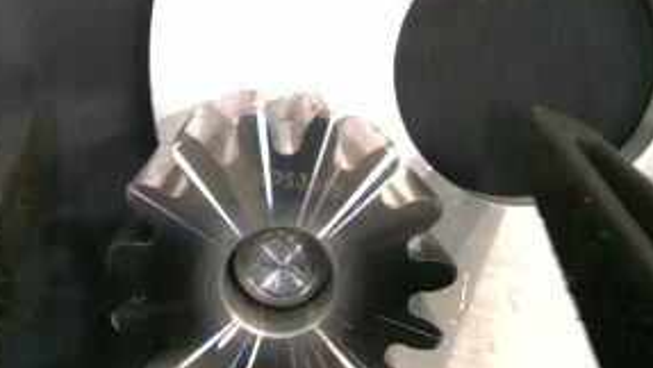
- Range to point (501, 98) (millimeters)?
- 141 millimeters
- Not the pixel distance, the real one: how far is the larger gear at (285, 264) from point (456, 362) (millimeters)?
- 53 millimeters
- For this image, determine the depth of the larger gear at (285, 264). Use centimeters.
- 11 centimeters
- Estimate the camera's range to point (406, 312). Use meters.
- 0.11 meters
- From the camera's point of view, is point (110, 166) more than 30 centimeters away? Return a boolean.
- false
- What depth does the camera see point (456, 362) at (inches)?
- 6 inches
